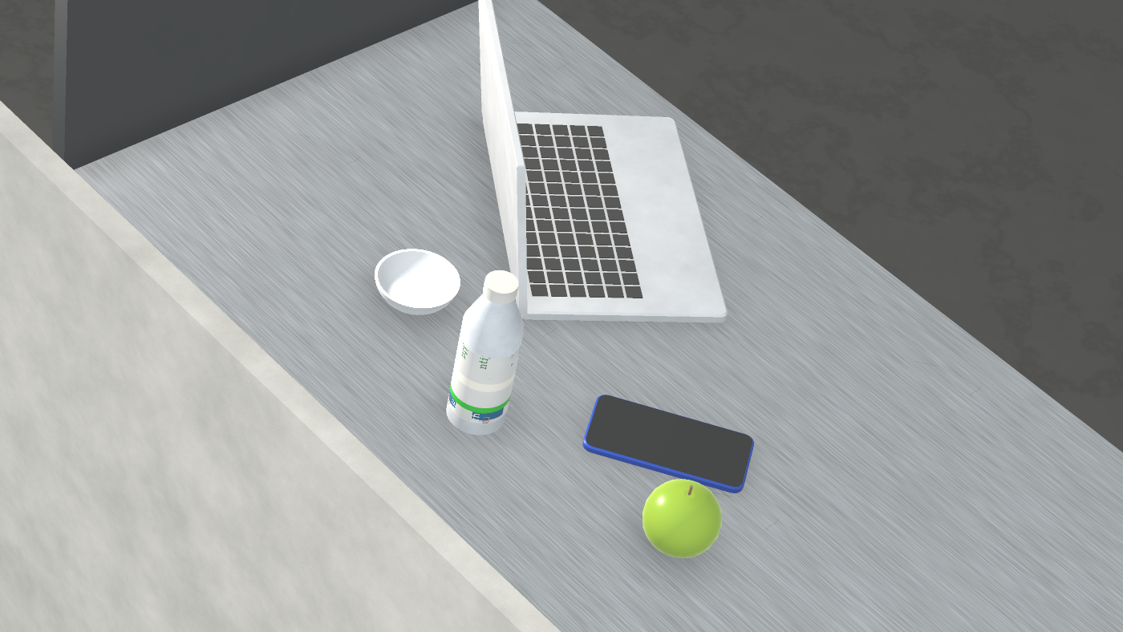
depth at the phone at (669, 443) = 2.2 m.
sensor-to-bottle at (487, 358) distance = 2.1 m.
Distance (the phone at (669, 443), the bottle at (487, 358)) = 0.2 m.
the bowl at (416, 281) depth estimate = 2.3 m.
